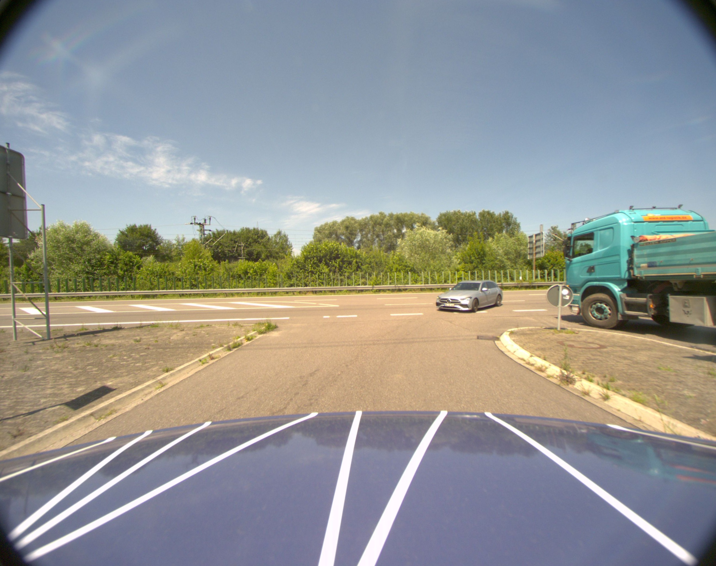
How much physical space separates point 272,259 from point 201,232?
61.9 ft

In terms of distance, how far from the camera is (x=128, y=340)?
743cm

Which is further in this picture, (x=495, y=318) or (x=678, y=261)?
(x=495, y=318)

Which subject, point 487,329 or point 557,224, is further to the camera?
point 557,224

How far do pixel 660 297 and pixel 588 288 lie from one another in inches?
57.7

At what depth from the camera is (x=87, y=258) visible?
23.6m

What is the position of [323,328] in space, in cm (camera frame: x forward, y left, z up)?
(925, 134, -158)

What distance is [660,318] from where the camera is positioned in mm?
6234

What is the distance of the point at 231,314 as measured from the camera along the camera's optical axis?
13265mm

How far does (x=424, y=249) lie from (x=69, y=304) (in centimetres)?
3104

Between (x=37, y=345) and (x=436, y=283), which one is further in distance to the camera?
(x=436, y=283)

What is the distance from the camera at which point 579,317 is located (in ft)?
26.9

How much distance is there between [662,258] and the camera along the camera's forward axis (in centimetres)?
585

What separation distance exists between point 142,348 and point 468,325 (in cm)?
989

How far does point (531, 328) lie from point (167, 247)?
239 feet

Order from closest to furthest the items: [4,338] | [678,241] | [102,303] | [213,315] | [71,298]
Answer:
[678,241], [4,338], [213,315], [102,303], [71,298]

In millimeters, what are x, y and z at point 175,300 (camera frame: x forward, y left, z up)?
(21055, 15396, -1217)

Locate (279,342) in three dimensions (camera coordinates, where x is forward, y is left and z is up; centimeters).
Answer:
(736, 235, -165)

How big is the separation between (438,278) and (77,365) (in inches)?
921

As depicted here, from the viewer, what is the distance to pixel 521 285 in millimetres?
24573

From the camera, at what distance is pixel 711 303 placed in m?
5.34

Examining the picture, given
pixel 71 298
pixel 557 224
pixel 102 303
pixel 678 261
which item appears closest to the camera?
pixel 678 261

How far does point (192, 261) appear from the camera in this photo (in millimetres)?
25218
